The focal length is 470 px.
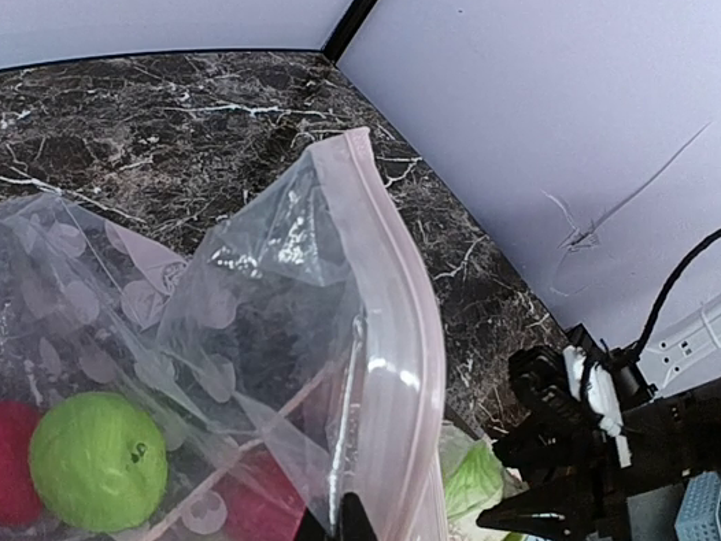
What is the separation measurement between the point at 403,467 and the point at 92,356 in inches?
11.20

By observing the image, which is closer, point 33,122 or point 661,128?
point 33,122

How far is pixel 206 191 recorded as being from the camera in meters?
0.49

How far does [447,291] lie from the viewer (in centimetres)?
62.2

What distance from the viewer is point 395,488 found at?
0.09 metres

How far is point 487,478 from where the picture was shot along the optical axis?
0.28 m

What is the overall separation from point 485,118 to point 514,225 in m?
0.20

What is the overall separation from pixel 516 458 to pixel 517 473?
0.01m

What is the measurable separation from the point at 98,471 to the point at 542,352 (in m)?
0.24

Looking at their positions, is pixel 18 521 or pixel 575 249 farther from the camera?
pixel 575 249

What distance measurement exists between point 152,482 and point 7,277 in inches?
8.22

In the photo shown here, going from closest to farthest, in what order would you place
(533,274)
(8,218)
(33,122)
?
(8,218), (33,122), (533,274)

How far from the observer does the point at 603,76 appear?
0.63 meters

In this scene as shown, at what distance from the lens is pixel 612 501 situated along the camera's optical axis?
0.23m

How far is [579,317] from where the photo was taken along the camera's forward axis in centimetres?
78.4

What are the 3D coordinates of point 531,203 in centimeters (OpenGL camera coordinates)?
(29.9, 11.5, -78.1)

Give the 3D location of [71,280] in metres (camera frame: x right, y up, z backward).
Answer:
(-0.227, -0.008, -0.323)

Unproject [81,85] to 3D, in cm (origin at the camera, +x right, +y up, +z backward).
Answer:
(-33.8, 22.8, -47.4)

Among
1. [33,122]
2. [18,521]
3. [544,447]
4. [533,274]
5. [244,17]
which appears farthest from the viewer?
[533,274]

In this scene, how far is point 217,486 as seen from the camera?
0.25 meters

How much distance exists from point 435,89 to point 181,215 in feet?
1.85

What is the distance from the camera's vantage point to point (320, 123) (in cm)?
68.8

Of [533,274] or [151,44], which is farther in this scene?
[533,274]
